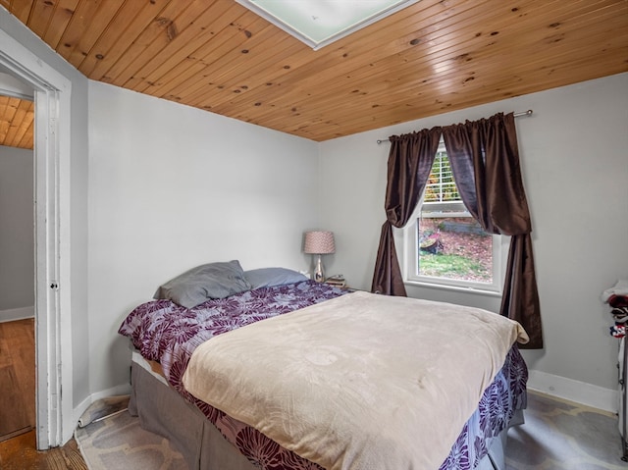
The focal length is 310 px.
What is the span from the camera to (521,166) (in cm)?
253

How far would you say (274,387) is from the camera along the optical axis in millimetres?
1146

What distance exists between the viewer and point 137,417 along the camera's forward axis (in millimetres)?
2102

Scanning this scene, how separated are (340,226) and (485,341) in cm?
238

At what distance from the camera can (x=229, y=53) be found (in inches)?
72.0

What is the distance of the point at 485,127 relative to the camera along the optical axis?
2619 mm

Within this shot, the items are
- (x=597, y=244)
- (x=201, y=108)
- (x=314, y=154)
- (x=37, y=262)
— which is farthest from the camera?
(x=314, y=154)

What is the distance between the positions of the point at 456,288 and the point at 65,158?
10.4 feet

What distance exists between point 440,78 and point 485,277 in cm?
177

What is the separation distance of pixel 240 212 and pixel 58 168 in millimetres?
1521

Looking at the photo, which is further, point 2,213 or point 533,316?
point 2,213

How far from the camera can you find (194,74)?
6.91 ft

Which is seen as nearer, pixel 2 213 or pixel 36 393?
pixel 36 393

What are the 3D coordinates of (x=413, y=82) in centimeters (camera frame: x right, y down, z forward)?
(73, -112, 224)

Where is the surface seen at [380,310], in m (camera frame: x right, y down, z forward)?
(0.45, 0.51, 2.06)

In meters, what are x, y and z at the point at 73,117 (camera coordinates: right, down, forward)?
(-1.55, -0.76, 1.97)

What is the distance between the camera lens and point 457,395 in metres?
1.13

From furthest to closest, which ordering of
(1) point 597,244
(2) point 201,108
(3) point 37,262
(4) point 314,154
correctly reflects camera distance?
1. (4) point 314,154
2. (2) point 201,108
3. (1) point 597,244
4. (3) point 37,262

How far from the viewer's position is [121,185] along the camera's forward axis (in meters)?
2.34

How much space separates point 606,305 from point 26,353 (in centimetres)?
515

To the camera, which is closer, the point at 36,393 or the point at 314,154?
the point at 36,393

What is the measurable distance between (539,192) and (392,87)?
1449mm

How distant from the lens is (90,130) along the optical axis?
86.4 inches
